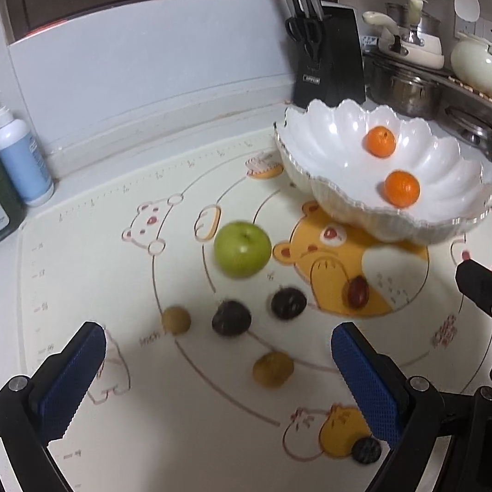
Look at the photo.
Would the orange located at (x=401, y=190) need a longer hook than the knife block located at (x=332, y=80) to pull it in to the camera?
Options: yes | no

no

In pixel coordinates with the origin at the top-left and y increasing downward, which has the smaller y value: the knife block located at (x=332, y=80) or the orange located at (x=401, y=190)?
Options: the orange | the knife block

the knife block

Which side of the orange located at (x=401, y=190) is the midpoint between the orange located at (x=401, y=190) and the green apple, right or left?
Options: left | right

left

Which way, right or left, should the view swing so the shot moves off the green apple and onto the orange located at (x=401, y=190)?
Options: left | right

right

If this image were projected onto a see-through screen, is the knife block located at (x=332, y=80) on the left or right for viewers on the projector's side?
Options: left | right

right

Would a depth camera at this viewpoint give the knife block located at (x=332, y=80) a greater depth reading than the orange located at (x=401, y=190)?
Options: yes | no

yes

